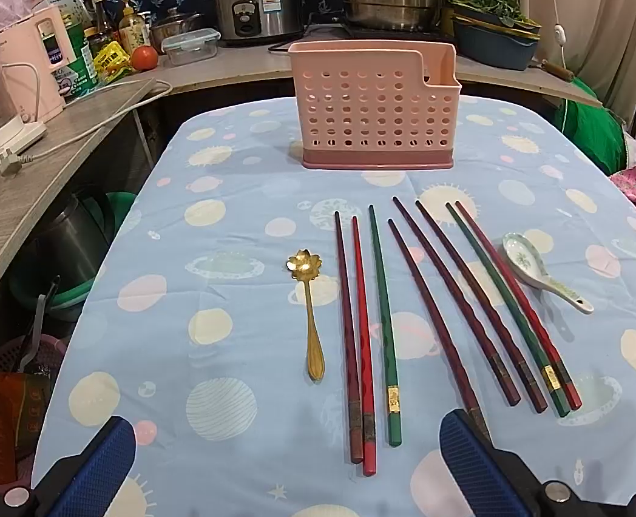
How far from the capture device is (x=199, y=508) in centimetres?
17.5

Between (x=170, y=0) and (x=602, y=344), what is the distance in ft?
4.72

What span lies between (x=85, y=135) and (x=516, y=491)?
0.60m

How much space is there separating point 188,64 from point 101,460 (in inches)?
37.95

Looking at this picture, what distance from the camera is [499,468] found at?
72 mm

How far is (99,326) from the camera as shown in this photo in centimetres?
28.0

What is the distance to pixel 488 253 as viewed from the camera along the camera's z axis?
321 millimetres

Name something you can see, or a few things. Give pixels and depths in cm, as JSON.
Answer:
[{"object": "chopsticks", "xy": [435, 312], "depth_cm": 27.1}, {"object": "pink holder", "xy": [374, 106], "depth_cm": 38.1}, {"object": "gold spoon", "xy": [309, 312], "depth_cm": 28.2}, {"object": "ceramic spoon", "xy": [541, 273], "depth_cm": 29.5}]

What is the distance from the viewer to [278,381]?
9.45 inches

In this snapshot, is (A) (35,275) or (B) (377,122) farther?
(A) (35,275)

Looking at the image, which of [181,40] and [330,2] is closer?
[181,40]

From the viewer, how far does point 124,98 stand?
570mm

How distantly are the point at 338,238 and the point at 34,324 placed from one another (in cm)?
49.8

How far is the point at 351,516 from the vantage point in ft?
0.57

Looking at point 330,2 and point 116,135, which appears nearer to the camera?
point 116,135

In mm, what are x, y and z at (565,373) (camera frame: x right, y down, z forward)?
(185, 77, 222)

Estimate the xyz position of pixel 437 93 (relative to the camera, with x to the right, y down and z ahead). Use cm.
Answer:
(13.2, -18.2, 36.6)

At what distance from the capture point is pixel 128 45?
0.89 meters
